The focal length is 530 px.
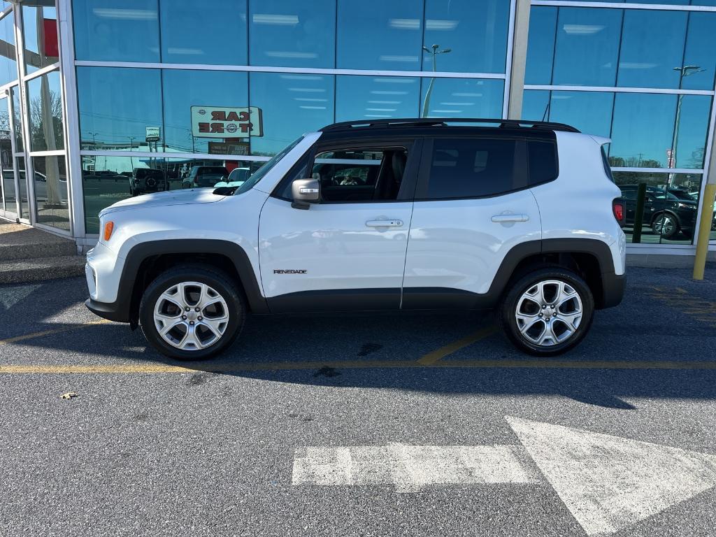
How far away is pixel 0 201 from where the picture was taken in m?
11.8

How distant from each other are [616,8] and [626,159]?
2.63 metres

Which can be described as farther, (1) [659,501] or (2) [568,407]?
(2) [568,407]

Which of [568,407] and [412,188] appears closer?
[568,407]

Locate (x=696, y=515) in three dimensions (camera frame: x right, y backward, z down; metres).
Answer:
(1.56, -2.41, 1.13)

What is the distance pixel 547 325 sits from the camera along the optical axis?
430cm

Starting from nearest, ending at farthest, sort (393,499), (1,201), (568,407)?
(393,499) → (568,407) → (1,201)

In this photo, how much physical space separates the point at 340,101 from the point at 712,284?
654cm

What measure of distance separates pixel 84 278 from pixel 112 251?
3574 mm

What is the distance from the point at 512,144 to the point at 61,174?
8174mm

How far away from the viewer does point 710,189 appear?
7.87m

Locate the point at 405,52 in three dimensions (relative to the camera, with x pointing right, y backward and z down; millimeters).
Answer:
(860, -9430, -3874)

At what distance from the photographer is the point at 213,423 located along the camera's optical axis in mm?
3207

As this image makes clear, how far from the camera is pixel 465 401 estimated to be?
11.6 feet

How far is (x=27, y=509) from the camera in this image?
94.4 inches

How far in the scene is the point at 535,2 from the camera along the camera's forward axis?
9.20 meters

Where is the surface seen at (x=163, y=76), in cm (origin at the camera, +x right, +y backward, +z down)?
(-336, -909, -332)

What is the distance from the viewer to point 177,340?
4.16 m

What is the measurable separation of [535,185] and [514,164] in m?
0.24

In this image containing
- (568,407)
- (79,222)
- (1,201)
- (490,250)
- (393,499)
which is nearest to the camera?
(393,499)

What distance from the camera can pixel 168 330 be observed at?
4086 mm

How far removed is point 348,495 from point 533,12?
372 inches

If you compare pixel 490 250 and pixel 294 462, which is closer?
pixel 294 462
